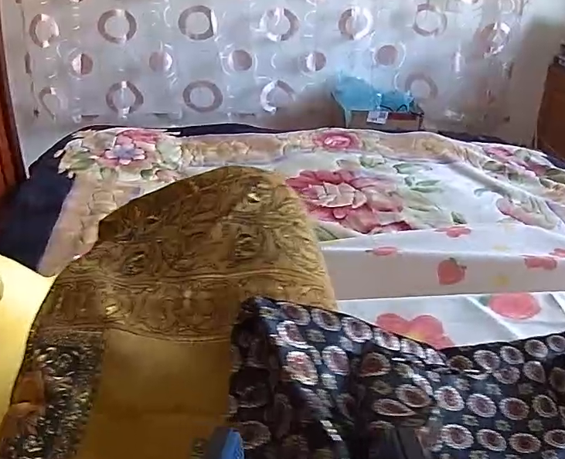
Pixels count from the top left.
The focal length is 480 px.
Prompt: camera to point (293, 451) distance pls
(1) 33.4 cm
(2) 16.1 cm
(3) 69.6 cm
(4) 7.7 cm
Response: 2

Prompt: Need the farther of point (70, 100) and point (149, 447) from the camera.
(1) point (70, 100)
(2) point (149, 447)
Response: 1

Prompt: Tell me how far into the scene point (63, 28) sits, measured from the camera.
(1) 177.3 cm
(2) 96.9 cm
Response: 1

Prompt: Guess how far point (250, 117) is from the lens.
(1) 139.1 cm
(2) 205.9 cm
Response: 2

Prompt: From the camera, how far is point (384, 224)?
(1) 53.7 cm
(2) 95.0 cm
Response: 2

Prompt: Distance, point (505, 377) to point (293, 451)?
(1) 15.4 cm
(2) 2.1 cm
(3) 4.1 cm
(4) 7.9 cm
Response: 1

Prompt: How distant is point (149, 447) from point (63, 28)?
(1) 786.1 cm
(2) 205.8 cm
(3) 402.2 cm
(4) 105.3 cm
Response: 2

